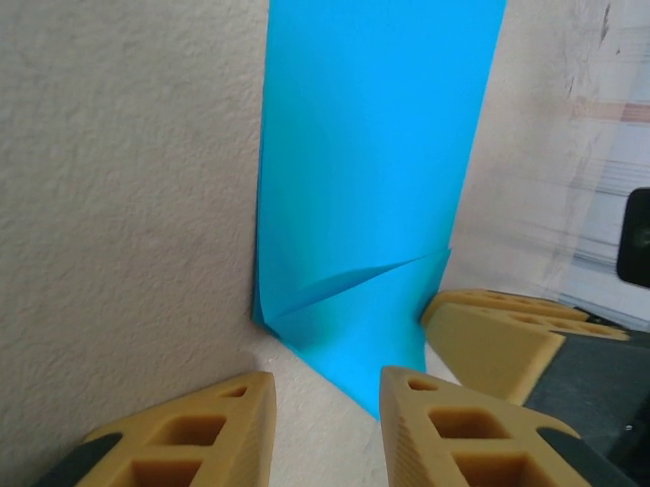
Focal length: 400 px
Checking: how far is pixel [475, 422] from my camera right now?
7.1 cm
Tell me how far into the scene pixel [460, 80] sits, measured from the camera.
12.9 cm
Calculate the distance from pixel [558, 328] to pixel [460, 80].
8.8 cm
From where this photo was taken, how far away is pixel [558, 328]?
12.9 cm
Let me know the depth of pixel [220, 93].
6.5 cm
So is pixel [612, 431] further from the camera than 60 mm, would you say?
Yes
